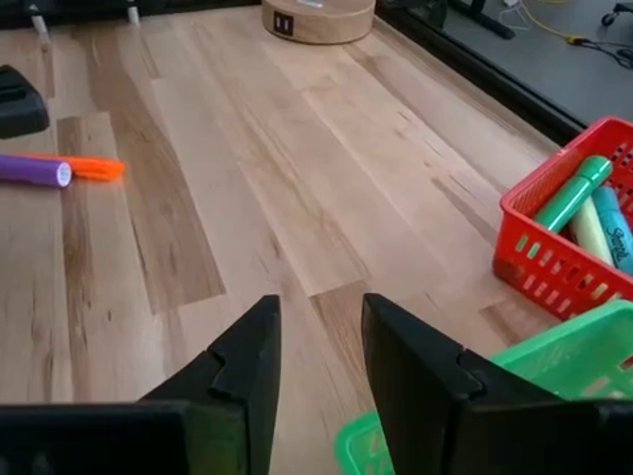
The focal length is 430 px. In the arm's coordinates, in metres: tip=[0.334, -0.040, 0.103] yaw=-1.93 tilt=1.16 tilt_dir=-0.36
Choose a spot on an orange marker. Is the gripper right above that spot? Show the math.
Orange marker: at (95, 168)
Going straight down, the gripper lands at: (311, 466)
Error right in the picture ≈ -0.152 m
Error up in the picture ≈ 0.194 m
Picture right, in the arm's axes = (cos(yaw), sin(yaw)) = (cos(-1.93), sin(-1.93)) = (-0.352, -0.936)
Picture up, in the arm's axes = (-sin(yaw), cos(yaw)) = (0.936, -0.352)
Move = error right · picture right + error up · picture up = -0.152 · (-0.352, -0.936) + 0.194 · (0.936, -0.352) = (0.235, 0.074) m
New position = tip + move = (0.334, -0.040) + (0.235, 0.074) = (0.569, 0.034) m
Length of the move = √(0.235² + 0.074²) = 0.246 m
Lined up (within 0.02 m)? 0.246 ≥ 0.02, so no
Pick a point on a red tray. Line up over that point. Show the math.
Red tray: at (541, 264)
Going straight down, the gripper lands at: (311, 466)
Error right in the picture ≈ 0.128 m
Error up in the picture ≈ 0.093 m
Picture right, in the arm's axes = (cos(yaw), sin(yaw)) = (cos(-1.93), sin(-1.93)) = (-0.352, -0.936)
Picture up, in the arm's axes = (-sin(yaw), cos(yaw)) = (0.936, -0.352)
Move = error right · picture right + error up · picture up = 0.128 · (-0.352, -0.936) + 0.093 · (0.936, -0.352) = (0.042, -0.153) m
New position = tip + move = (0.334, -0.040) + (0.042, -0.153) = (0.376, -0.193) m
Length of the move = √(0.042² + (-0.153)²) = 0.159 m
Lined up before moving (within 0.02 m)? 0.159 ≥ 0.02, so no
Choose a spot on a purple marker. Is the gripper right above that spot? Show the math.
Purple marker: at (1, 166)
Going straight down, the gripper lands at: (311, 466)
Error right in the picture ≈ -0.213 m
Error up in the picture ≈ 0.185 m
Picture right, in the arm's axes = (cos(yaw), sin(yaw)) = (cos(-1.93), sin(-1.93)) = (-0.352, -0.936)
Picture up, in the arm's axes = (-sin(yaw), cos(yaw)) = (0.936, -0.352)
Move = error right · picture right + error up · picture up = -0.213 · (-0.352, -0.936) + 0.185 · (0.936, -0.352) = (0.248, 0.134) m
New position = tip + move = (0.334, -0.040) + (0.248, 0.134) = (0.582, 0.094) m
Length of the move = √(0.248² + 0.134²) = 0.282 m
Lined up (within 0.02 m)? 0.282 ≥ 0.02, so no
